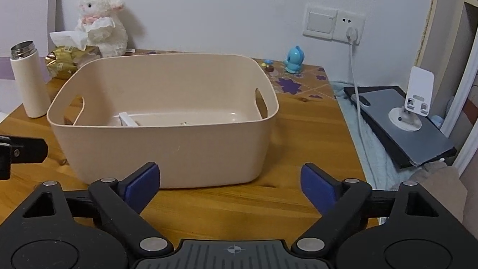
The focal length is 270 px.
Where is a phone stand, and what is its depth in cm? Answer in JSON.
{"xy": [410, 119], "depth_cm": 58.6}
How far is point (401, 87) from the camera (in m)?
0.760
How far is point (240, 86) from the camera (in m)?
0.470
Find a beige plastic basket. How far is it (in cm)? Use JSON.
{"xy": [171, 155], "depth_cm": 29.6}
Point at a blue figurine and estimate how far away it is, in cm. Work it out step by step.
Location: (294, 59)
Opposite edges: (290, 73), (299, 46)
Apparent span = √((299 − 290)² + (73 − 46)²) = 28 px
True span ≈ 7.5 cm
Distance = focal length × true span ÷ apparent span = 270 × 7.5 ÷ 28 = 72.3 cm
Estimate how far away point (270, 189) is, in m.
0.362
